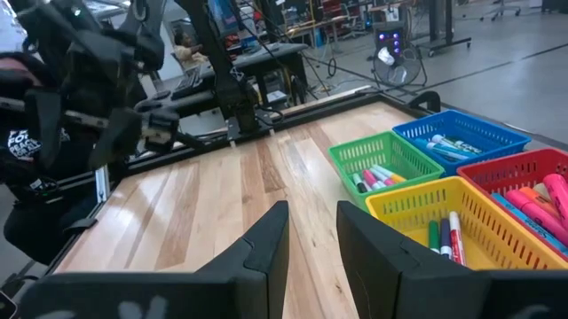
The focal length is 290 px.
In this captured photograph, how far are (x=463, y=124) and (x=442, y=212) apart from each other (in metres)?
0.200

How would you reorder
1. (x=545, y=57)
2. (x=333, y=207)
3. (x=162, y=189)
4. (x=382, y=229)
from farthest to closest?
(x=545, y=57), (x=162, y=189), (x=333, y=207), (x=382, y=229)

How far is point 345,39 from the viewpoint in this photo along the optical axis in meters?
4.467

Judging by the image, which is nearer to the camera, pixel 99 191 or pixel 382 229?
pixel 382 229

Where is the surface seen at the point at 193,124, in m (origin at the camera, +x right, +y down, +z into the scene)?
(-0.355, -0.142, 1.124)

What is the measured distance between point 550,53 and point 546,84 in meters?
0.969

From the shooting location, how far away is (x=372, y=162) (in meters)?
0.485

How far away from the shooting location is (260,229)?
8.1 cm

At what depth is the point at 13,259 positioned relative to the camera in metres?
1.975

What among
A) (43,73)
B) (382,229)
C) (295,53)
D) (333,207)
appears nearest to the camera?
(382,229)

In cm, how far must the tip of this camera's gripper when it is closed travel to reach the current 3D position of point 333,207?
32.9

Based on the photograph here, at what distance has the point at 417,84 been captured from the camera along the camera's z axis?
10.627 feet

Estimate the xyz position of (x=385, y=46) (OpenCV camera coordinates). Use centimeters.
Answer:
(118.4, -134.3, 335.8)

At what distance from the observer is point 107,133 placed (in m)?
0.305

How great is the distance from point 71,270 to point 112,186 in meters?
0.294

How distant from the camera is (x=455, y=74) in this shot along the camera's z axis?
10.333 ft

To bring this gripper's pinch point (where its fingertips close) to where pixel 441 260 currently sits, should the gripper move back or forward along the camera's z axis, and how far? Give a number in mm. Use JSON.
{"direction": "back", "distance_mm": 48}

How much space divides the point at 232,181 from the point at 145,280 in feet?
1.814

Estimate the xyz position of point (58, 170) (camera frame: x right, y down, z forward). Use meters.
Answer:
(-0.625, 0.027, 0.784)

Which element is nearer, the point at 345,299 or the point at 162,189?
the point at 345,299

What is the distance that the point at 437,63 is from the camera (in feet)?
12.105

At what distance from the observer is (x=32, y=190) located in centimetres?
72.9

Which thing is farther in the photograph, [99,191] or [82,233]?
[99,191]

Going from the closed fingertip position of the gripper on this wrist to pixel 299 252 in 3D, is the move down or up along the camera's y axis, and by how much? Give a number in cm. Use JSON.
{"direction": "down", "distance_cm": 9.9}

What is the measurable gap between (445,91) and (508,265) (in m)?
3.150

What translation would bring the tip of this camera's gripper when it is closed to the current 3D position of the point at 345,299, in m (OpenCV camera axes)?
(0.052, 0.124, 0.185)

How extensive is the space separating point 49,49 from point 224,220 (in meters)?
0.316
